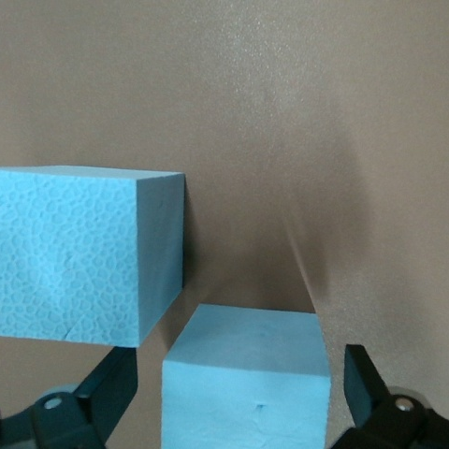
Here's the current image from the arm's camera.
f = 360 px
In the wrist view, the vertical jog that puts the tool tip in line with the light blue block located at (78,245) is six centimetres up.
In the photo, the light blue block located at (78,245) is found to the left of the gripper.
